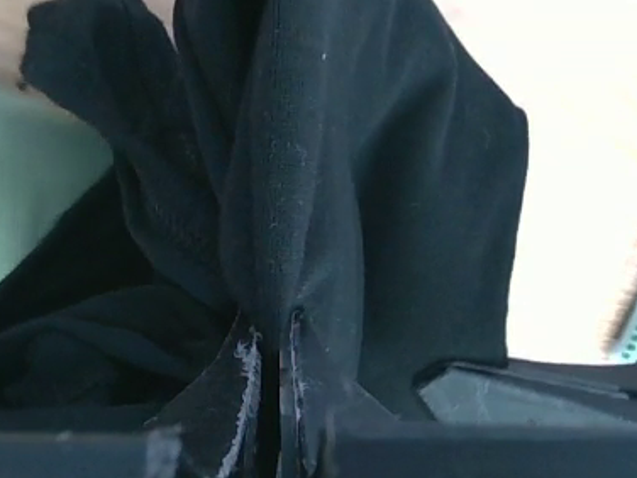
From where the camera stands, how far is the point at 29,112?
0.246m

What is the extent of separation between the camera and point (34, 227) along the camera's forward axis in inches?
10.36

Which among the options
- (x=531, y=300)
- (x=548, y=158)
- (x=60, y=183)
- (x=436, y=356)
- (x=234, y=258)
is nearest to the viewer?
(x=234, y=258)

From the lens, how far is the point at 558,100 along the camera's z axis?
1.568ft

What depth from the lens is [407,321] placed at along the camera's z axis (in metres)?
0.212

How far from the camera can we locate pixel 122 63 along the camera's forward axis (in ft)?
0.648

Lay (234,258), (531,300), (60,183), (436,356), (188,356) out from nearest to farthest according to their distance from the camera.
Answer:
(234,258)
(188,356)
(436,356)
(60,183)
(531,300)

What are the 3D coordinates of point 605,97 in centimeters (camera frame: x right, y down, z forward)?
(22.1, -10.9, 52.0)

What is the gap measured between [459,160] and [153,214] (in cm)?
10.0

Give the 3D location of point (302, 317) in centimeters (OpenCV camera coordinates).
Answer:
(-0.3, 1.5, 13.0)

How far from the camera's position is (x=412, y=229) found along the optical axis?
0.695ft

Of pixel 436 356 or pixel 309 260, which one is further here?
pixel 436 356

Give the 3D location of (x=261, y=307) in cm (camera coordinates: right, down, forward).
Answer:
(-1.1, 1.3, 12.9)

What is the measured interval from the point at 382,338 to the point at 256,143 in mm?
98

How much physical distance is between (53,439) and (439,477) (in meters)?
0.019

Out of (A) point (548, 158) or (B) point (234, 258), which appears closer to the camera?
(B) point (234, 258)

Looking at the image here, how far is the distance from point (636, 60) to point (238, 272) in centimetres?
49.9

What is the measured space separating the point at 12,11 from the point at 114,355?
13.1 centimetres

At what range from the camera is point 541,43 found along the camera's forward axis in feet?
1.443

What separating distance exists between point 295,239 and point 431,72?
0.100m

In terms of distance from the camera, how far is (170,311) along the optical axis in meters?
0.198

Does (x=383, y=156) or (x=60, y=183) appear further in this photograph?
(x=60, y=183)

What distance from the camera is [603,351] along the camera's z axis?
27.70 inches
